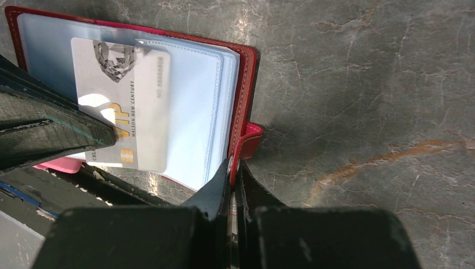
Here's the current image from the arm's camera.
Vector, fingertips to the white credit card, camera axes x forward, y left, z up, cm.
(-0.6, 6.7, 5.5)
